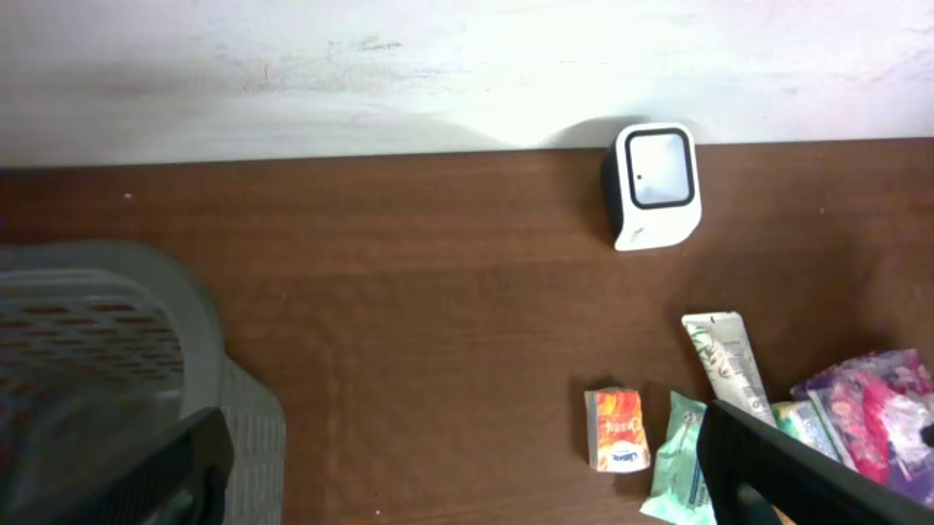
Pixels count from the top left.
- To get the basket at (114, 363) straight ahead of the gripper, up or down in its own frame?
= down
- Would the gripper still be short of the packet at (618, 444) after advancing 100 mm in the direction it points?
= yes
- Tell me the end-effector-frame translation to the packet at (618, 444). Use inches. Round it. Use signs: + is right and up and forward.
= +6, -11, +10
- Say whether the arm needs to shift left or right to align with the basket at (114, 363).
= left
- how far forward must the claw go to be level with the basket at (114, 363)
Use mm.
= 236
